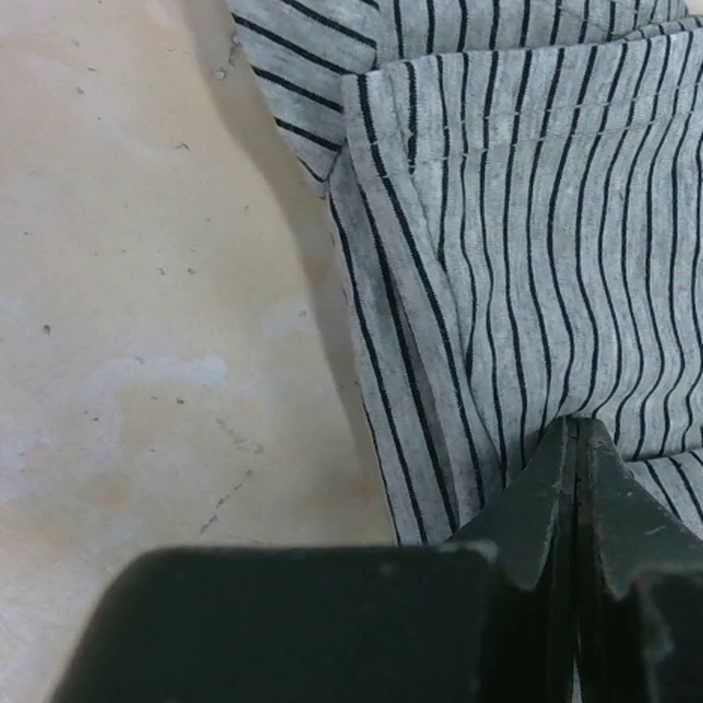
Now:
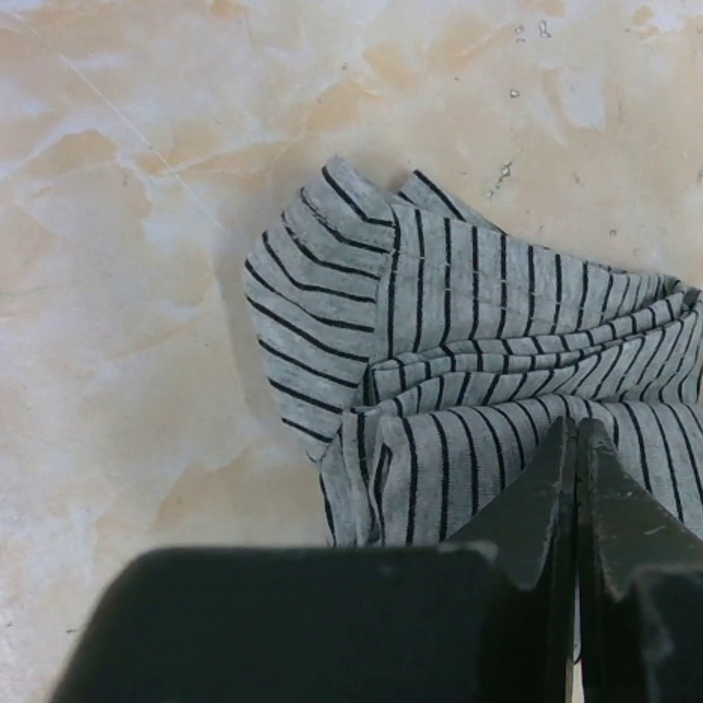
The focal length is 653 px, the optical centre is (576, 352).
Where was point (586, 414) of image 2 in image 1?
moved
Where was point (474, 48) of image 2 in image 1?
out of view
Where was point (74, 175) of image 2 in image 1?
out of view
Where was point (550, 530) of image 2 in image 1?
on the gripper
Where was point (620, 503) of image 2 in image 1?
on the gripper
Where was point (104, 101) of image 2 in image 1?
out of view
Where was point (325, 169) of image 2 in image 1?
out of view
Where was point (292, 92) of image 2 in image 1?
out of view
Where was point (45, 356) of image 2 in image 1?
out of view
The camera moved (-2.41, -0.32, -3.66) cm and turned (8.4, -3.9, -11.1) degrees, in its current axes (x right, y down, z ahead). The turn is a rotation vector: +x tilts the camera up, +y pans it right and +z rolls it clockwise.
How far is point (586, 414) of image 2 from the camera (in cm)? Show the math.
Same point in image 1: it moved, so can't triangulate
Depth by eye ≈ 15.4 cm
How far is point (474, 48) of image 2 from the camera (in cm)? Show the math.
Same point in image 1: out of view, so can't triangulate
Depth by eye ≈ 15.7 cm
